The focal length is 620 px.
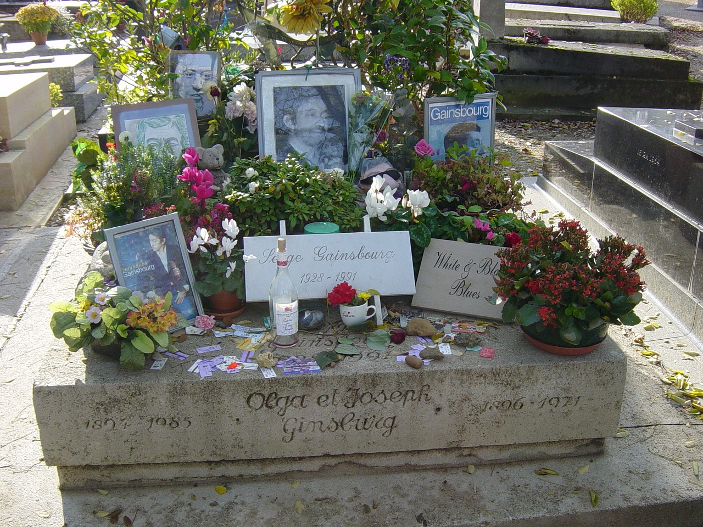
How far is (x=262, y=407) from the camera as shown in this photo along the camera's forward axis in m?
2.39

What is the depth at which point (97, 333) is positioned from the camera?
234 cm

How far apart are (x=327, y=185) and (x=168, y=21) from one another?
2098mm

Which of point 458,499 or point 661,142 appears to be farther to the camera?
point 661,142

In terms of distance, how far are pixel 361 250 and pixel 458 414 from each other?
812mm

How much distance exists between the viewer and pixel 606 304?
7.73 feet

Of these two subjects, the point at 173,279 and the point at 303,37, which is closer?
the point at 173,279

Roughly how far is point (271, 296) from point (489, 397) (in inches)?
37.9

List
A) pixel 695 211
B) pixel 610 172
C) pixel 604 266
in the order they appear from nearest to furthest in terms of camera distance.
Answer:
pixel 604 266, pixel 695 211, pixel 610 172

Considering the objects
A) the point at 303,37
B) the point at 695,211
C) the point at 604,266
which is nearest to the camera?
the point at 604,266

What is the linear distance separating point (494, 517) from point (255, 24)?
323 cm

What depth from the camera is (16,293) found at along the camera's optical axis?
4.04 meters

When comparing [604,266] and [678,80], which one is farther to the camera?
[678,80]

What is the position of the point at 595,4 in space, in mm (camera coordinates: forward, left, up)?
(15477, -6066, 6434)

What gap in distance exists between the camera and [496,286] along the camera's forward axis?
2799 millimetres

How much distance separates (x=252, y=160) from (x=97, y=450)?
1.57m

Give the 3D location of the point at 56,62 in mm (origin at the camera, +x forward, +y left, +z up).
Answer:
(9062, 4295, 2929)

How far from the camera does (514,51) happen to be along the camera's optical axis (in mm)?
9188

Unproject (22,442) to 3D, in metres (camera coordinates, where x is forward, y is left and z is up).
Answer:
(2.72, 1.44, -0.78)

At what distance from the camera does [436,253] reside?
290cm

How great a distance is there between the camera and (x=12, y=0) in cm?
1883

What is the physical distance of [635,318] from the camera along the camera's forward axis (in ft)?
7.79

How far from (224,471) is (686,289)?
2.79m
